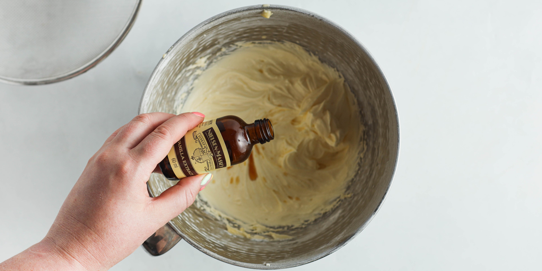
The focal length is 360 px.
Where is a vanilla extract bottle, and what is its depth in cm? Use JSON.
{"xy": [214, 146], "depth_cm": 27.2}
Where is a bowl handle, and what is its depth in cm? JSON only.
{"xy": [161, 240], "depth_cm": 34.1}
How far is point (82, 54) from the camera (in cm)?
35.5
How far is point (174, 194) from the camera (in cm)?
27.9
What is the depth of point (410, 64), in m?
0.397
